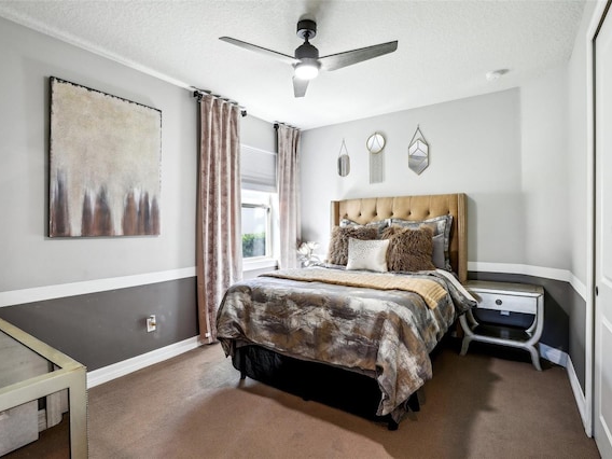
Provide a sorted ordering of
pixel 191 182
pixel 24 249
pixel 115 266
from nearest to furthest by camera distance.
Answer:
pixel 24 249 < pixel 115 266 < pixel 191 182

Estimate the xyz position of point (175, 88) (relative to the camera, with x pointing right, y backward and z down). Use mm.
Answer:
(-1293, -3247, -1389)

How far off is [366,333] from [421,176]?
251cm

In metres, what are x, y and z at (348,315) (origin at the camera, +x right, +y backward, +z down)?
(0.27, -2.10, 0.55)

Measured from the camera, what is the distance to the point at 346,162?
4.50m

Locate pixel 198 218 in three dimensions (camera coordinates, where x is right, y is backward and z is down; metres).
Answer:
(-1.12, -3.43, -0.12)

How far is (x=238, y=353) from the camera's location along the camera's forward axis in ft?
8.77

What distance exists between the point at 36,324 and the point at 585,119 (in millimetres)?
3937

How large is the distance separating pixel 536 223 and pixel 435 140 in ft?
4.48

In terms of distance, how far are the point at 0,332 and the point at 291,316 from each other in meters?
1.51

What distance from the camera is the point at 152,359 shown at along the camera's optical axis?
302 cm

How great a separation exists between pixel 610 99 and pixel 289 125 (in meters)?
3.61

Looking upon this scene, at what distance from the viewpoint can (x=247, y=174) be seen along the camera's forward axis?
4126 millimetres

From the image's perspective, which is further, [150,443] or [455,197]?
[455,197]

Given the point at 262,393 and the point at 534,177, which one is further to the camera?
the point at 534,177

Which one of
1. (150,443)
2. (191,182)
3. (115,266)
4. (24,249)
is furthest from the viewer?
(191,182)

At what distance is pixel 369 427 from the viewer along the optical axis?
2.03 metres

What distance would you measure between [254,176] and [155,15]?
2.19 meters

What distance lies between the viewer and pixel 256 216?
4.51 m

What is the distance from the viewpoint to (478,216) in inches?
140

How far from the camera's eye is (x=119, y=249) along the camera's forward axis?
2.82 metres

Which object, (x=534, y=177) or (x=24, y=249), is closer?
(x=24, y=249)

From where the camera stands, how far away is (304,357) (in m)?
2.25
